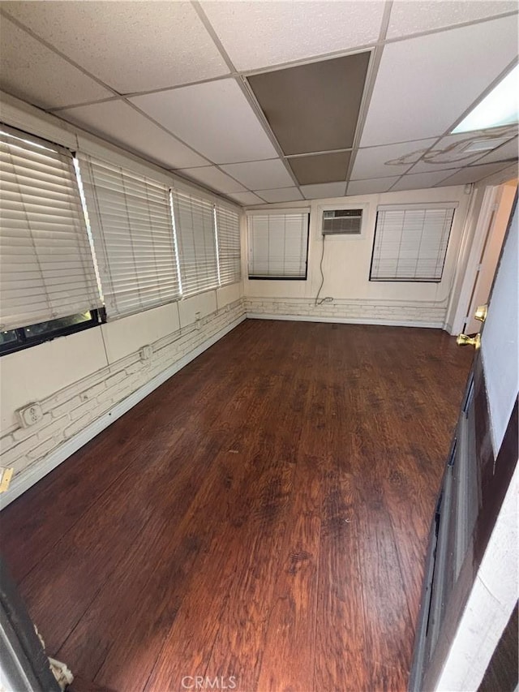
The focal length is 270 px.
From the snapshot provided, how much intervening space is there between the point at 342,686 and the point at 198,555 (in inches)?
28.8

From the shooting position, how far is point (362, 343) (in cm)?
431

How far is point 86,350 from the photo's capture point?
2076mm

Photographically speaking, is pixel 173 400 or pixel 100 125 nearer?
pixel 100 125

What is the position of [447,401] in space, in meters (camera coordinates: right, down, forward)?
(1.85, 0.55, 2.63)

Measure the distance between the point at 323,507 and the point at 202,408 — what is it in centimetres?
144

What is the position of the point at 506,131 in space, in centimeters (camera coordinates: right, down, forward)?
(198, -172, 213)

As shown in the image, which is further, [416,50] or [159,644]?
[416,50]

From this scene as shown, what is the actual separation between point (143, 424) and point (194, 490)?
93 cm

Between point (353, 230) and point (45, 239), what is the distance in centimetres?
462

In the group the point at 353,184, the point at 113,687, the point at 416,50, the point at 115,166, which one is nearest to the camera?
the point at 113,687

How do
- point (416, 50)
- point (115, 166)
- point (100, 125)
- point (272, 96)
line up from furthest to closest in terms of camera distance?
point (115, 166)
point (100, 125)
point (272, 96)
point (416, 50)

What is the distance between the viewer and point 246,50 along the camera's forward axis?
1208 mm

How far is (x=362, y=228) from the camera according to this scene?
188 inches

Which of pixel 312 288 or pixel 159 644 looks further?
pixel 312 288

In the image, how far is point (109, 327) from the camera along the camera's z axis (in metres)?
2.29

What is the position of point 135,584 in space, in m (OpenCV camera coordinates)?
(-0.56, 1.09, 1.21)

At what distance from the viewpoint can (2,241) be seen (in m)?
1.49

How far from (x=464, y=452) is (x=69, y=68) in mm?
2375

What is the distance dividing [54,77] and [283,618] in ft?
8.99

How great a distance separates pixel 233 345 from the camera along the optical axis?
4.31 meters

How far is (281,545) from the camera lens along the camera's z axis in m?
1.36

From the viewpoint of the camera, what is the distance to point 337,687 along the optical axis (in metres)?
0.92
